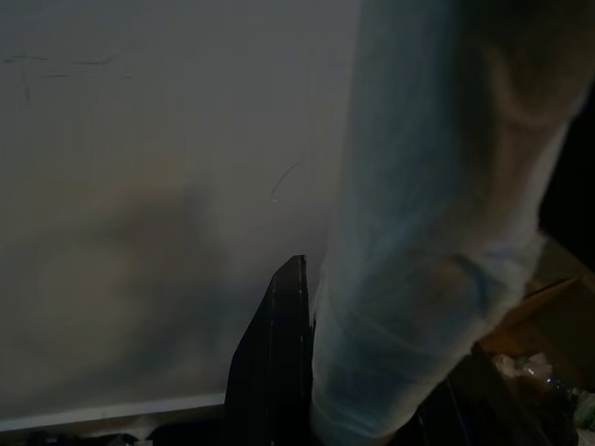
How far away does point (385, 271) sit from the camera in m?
0.065

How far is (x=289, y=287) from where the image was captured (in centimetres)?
8.4

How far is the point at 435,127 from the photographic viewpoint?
0.053 metres

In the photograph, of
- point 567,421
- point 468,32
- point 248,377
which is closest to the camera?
point 468,32

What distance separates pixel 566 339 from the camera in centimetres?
86.6

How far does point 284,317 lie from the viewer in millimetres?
77

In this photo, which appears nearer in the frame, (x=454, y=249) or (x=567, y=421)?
(x=454, y=249)

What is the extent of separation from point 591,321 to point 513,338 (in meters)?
0.146

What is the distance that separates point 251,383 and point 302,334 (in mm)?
12

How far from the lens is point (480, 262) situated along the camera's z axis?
0.062 metres

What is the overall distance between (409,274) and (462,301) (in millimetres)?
10

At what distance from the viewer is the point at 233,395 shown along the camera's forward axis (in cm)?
6.9

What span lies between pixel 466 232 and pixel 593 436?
2.899ft

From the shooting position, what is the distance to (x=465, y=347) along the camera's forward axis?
67mm

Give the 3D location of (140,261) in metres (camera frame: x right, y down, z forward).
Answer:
(-0.143, 0.036, 0.383)

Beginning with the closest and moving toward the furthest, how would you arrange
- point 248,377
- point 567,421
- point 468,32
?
point 468,32
point 248,377
point 567,421

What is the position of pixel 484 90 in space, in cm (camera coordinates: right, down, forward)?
(2.2, -1.5, 4.9)

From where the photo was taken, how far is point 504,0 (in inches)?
1.78

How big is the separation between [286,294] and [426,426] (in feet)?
0.110

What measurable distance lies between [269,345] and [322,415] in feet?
0.048

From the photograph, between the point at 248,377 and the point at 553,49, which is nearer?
the point at 553,49

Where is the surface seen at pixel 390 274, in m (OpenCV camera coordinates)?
(0.014, 0.008, 0.065)

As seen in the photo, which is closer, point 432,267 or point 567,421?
point 432,267
